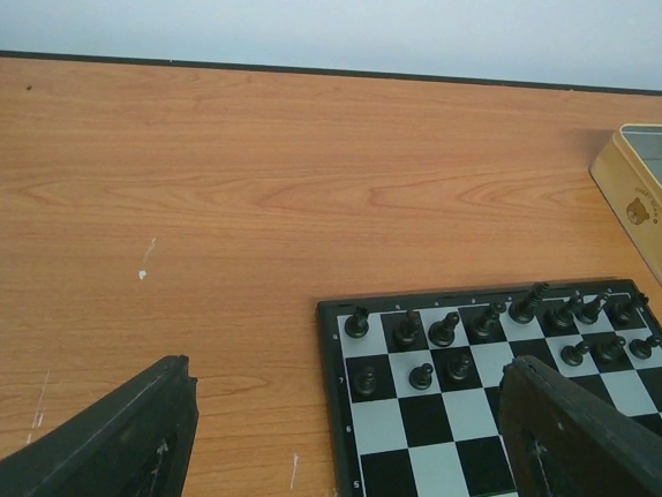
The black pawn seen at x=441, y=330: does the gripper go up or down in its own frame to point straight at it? down
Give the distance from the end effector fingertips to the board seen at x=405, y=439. 22.3 centimeters
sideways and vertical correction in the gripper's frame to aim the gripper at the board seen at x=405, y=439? 3.7 centimeters to the right, 17.6 centimeters down
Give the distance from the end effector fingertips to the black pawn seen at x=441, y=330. 24.8 centimeters
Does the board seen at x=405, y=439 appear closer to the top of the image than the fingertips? no
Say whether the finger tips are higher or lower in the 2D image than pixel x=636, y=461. higher
